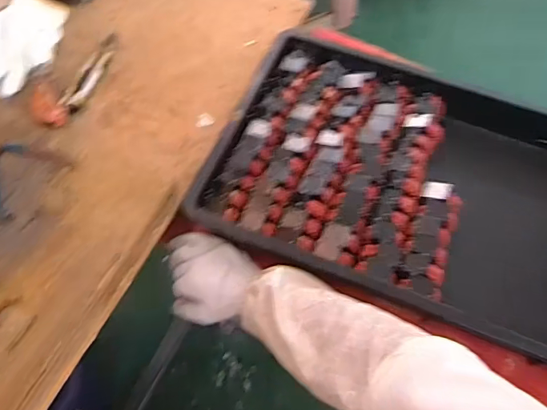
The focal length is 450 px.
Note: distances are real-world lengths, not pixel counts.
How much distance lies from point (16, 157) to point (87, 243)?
0.548 ft

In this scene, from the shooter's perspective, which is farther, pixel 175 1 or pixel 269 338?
pixel 175 1

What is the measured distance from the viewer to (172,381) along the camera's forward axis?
1169 mm

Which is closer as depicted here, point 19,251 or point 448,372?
point 448,372

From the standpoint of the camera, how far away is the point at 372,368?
42.1cm

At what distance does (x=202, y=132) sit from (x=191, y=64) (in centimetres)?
14.2

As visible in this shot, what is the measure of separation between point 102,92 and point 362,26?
4.678 ft

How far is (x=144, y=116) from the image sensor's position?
0.68 meters

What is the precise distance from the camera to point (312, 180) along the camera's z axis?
0.63m

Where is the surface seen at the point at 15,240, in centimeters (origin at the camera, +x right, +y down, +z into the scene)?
(-31.8, 4.3, 56.2)

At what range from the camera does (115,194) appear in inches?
23.31

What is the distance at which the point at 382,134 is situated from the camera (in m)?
0.66

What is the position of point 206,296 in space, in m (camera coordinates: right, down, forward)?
(-0.086, 0.116, 0.588)

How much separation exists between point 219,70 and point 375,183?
31.7cm

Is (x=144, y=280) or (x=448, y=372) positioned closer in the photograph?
(x=448, y=372)

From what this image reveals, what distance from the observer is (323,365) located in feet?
1.49

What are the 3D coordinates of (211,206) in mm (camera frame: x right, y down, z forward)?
(-83, 0, 602)

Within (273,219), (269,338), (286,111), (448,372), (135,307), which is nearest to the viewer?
(448,372)

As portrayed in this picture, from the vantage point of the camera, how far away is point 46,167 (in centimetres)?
60.8

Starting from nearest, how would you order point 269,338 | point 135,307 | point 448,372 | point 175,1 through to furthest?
point 448,372 → point 269,338 → point 175,1 → point 135,307

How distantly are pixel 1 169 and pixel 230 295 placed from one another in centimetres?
34.7

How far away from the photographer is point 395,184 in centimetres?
62.1

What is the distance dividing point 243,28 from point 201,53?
0.09 meters
